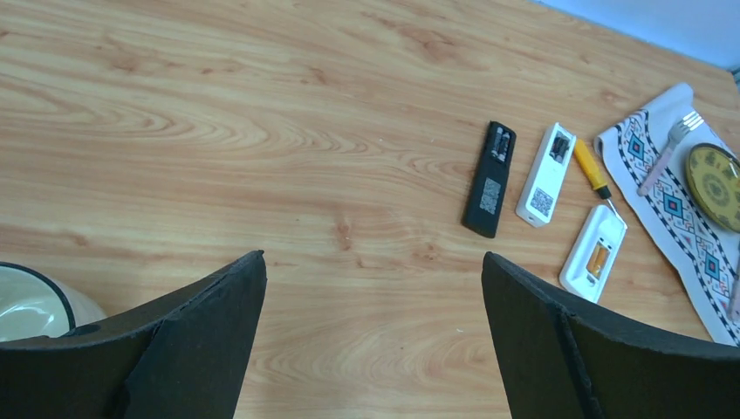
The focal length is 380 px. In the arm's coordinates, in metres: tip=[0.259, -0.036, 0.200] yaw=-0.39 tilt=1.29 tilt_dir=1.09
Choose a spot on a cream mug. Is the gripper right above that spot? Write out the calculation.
Cream mug: at (44, 309)
Where the gripper would land: (302, 314)
Gap right in the picture ≈ -0.149 m
Gap up in the picture ≈ -0.014 m
Picture right, in the arm's axes = (cos(yaw), sin(yaw)) = (cos(-0.39), sin(-0.39)) = (0.925, -0.380)
Picture up, in the arm's axes = (-sin(yaw), cos(yaw)) = (0.380, 0.925)
Move = gap right · picture right + gap up · picture up = -0.149 · (0.925, -0.380) + (-0.014) · (0.380, 0.925) = (-0.143, 0.044) m
New position = tip + move = (0.259, -0.036) + (-0.143, 0.044) = (0.116, 0.008) m
Length of the move = √((-0.143)² + 0.044²) = 0.150 m
Lined up (within 0.02 m)? 0.150 ≥ 0.02, so no
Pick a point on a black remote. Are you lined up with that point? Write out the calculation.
Black remote: at (482, 216)
Where the gripper would land: (302, 314)
Gap right in the picture ≈ 0.179 m
Gap up in the picture ≈ 0.108 m
Picture right, in the arm's axes = (cos(yaw), sin(yaw)) = (cos(-0.39), sin(-0.39)) = (0.925, -0.380)
Picture up, in the arm's axes = (-sin(yaw), cos(yaw)) = (0.380, 0.925)
Move = gap right · picture right + gap up · picture up = 0.179 · (0.925, -0.380) + 0.108 · (0.380, 0.925) = (0.207, 0.032) m
New position = tip + move = (0.259, -0.036) + (0.207, 0.032) = (0.466, -0.004) m
Length of the move = √(0.207² + 0.032²) = 0.209 m
Lined up (within 0.02 m)? 0.209 ≥ 0.02, so no
